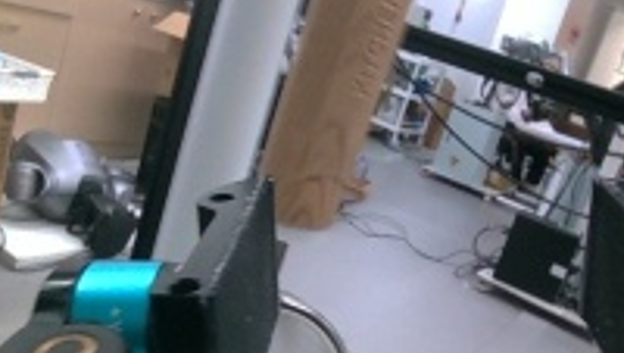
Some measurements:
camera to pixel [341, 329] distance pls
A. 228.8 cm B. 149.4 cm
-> A
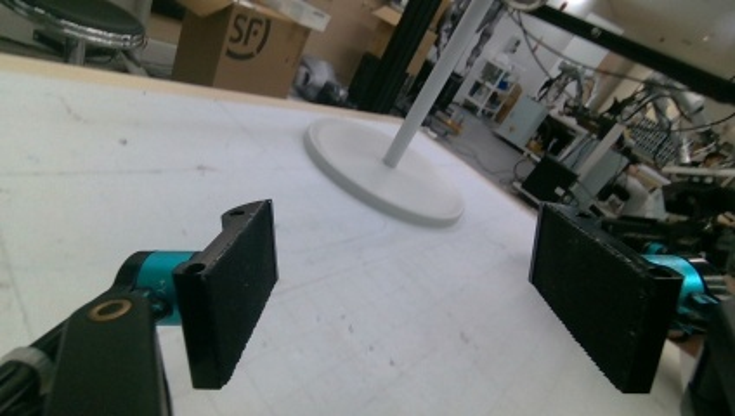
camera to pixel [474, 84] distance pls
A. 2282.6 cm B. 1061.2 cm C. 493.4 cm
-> C
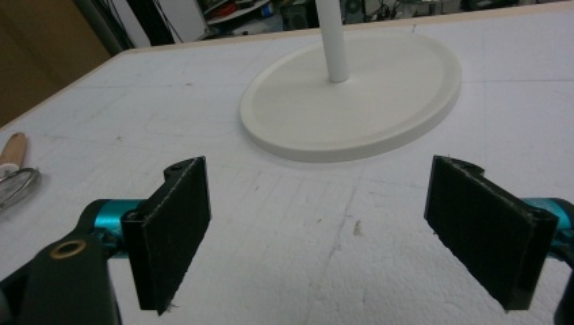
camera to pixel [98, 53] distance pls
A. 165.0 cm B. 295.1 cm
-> A
